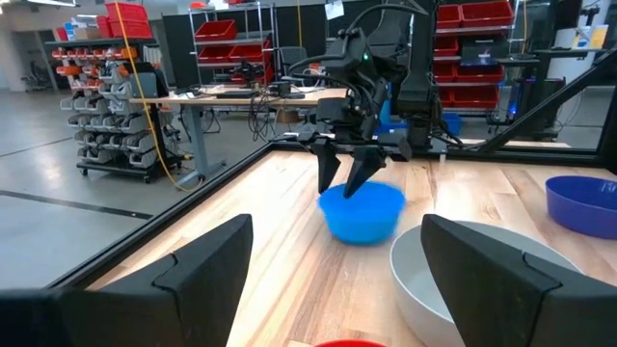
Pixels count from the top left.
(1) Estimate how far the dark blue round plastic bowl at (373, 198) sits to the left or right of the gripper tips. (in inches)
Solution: 3.2 inches right to line up with the dark blue round plastic bowl at (373, 198).
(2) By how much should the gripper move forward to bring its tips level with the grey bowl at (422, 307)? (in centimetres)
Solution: Around 9.4 centimetres to go.
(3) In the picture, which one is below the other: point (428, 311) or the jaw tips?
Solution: Point (428, 311) appears below the jaw tips in the picture.
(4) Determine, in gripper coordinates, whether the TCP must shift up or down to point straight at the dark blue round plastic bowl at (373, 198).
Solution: To aim directly at the dark blue round plastic bowl at (373, 198), the end effector must shift, in its own frame, down.
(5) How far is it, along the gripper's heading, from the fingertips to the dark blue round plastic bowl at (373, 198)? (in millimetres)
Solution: About 330 millimetres, forward only.
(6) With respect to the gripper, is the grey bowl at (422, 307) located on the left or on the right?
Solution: That's right.
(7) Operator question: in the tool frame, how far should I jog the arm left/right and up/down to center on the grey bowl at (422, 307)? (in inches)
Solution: The alignment correction needed for the grey bowl at (422, 307) in gripper coordinates is 3.0 inches right and 4.8 inches down.
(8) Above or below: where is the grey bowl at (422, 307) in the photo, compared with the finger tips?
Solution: In the photo, the grey bowl at (422, 307) is below the finger tips.
